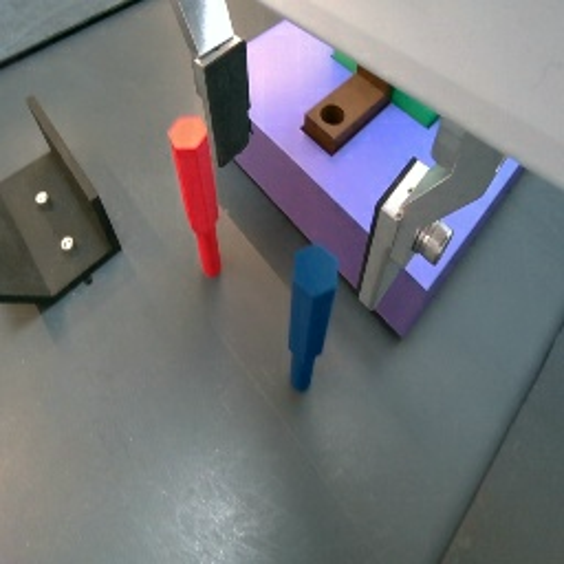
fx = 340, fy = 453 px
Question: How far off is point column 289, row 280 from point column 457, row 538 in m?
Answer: ~0.164m.

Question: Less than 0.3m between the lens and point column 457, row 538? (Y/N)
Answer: Y.

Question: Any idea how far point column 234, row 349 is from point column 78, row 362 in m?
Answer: ~0.111m.

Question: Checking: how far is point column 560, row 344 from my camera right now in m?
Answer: ~0.240m.

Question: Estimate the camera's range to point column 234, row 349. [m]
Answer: ~0.249m.

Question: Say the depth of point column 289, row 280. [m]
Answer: ~0.274m.

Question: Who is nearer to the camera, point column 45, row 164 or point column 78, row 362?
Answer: Point column 78, row 362.

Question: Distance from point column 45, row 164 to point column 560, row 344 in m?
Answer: ~0.437m.

